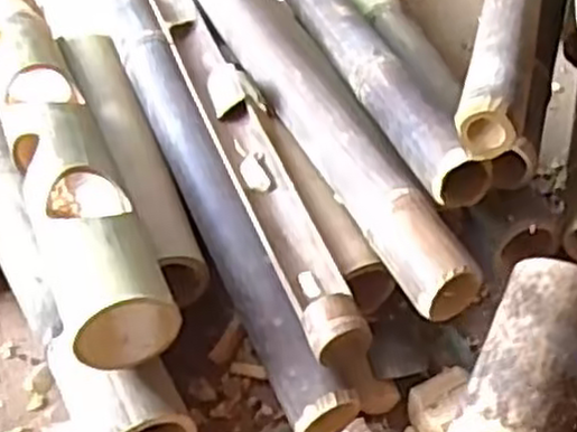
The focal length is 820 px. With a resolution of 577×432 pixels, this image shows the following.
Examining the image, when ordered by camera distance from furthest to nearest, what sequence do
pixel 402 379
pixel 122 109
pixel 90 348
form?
pixel 122 109
pixel 402 379
pixel 90 348

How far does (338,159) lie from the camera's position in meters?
0.753

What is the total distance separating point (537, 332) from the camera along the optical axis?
545 mm

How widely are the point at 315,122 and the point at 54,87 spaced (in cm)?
28.8

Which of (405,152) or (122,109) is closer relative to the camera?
(405,152)

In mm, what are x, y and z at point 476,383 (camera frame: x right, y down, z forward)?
(128, 114, 553)

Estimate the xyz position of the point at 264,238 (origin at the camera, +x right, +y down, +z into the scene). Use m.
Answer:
(-0.019, 0.020, 0.744)

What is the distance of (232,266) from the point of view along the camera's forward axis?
75.8cm

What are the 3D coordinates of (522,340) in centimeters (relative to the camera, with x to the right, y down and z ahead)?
(15.9, 8.5, 54.7)

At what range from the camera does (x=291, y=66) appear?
818mm

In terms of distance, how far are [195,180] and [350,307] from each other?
9.00 inches

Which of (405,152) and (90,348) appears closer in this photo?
(90,348)

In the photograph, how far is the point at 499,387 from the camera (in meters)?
0.535

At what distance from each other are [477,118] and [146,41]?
1.432ft

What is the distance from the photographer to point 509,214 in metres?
0.747

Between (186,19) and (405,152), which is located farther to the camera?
(186,19)

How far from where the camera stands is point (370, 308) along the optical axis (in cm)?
77.0

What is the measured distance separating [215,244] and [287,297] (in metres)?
0.108

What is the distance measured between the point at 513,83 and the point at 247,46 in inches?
12.96

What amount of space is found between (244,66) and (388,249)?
285 millimetres

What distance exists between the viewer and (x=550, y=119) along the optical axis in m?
0.897

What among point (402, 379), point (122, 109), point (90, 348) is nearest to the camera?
point (90, 348)

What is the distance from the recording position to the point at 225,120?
2.766 ft
